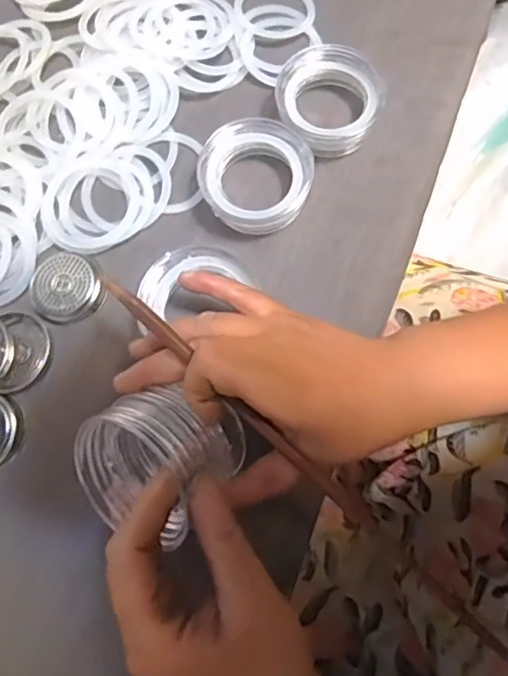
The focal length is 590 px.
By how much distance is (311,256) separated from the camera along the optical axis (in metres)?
0.356

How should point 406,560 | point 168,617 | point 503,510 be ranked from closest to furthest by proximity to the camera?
point 168,617, point 503,510, point 406,560

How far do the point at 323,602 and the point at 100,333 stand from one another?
29.7cm

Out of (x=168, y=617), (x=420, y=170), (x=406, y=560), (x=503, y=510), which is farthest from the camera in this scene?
(x=406, y=560)

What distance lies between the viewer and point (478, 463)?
0.427 m

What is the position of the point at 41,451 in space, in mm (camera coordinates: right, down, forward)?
(-119, 59, 353)

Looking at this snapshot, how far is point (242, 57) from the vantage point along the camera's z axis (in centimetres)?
37.9

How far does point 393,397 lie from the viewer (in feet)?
0.939

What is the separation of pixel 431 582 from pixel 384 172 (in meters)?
0.288

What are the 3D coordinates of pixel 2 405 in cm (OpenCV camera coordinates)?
(-14.2, 3.4, 35.1)

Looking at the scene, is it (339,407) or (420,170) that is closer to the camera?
(339,407)

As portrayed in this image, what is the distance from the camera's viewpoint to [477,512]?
0.428 meters

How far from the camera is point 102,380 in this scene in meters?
0.361

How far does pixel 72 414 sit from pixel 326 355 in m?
0.162

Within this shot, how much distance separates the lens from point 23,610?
1.120ft

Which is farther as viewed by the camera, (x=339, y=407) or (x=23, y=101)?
(x=23, y=101)

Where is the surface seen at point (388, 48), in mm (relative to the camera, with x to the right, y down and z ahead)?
(94, -203, 377)

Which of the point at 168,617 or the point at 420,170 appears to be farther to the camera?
the point at 420,170

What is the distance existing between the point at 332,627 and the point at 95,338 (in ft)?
0.981

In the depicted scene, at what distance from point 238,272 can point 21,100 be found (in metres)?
0.191

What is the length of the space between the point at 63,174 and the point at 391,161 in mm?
212

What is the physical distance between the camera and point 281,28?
15.03 inches

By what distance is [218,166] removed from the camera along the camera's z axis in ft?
1.165
